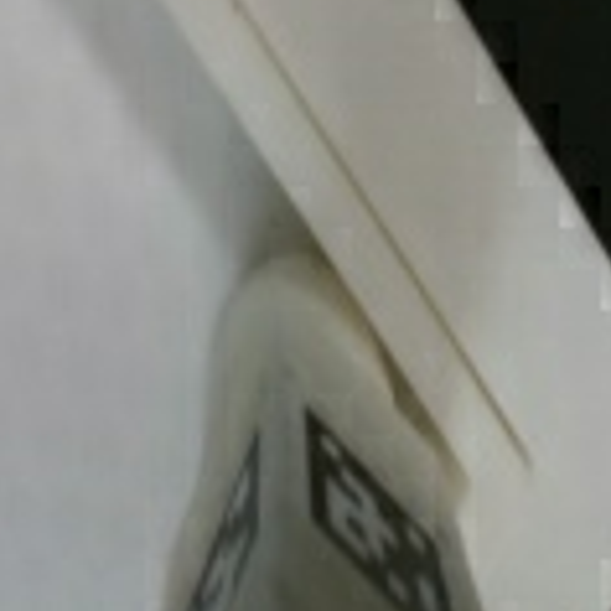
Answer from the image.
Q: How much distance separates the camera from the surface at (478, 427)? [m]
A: 0.126
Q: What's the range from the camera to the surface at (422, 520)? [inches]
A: 4.1
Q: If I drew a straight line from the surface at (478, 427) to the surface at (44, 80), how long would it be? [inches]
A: 3.2
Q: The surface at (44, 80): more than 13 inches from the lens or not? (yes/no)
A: no
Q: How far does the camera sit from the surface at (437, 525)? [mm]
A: 107
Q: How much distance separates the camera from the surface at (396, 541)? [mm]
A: 94
